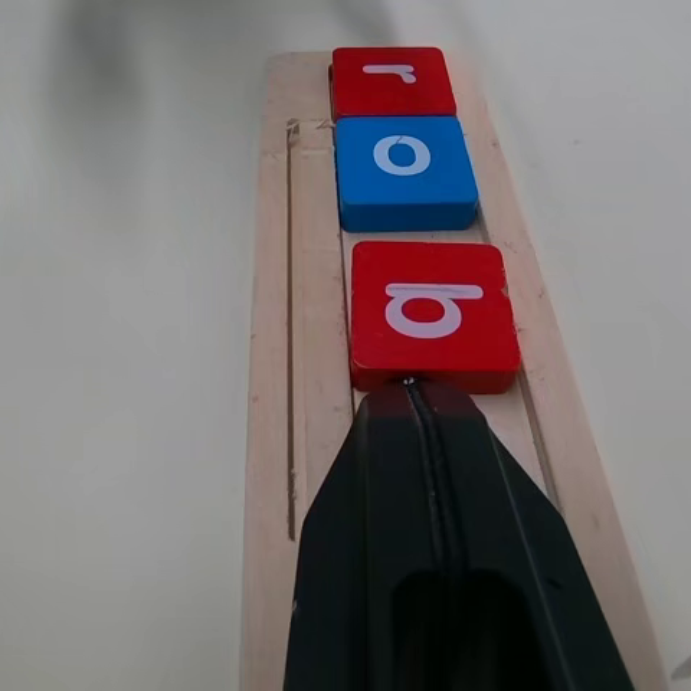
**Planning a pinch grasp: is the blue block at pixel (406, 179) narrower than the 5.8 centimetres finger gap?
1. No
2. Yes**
2

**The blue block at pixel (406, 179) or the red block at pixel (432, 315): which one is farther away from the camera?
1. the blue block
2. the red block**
1

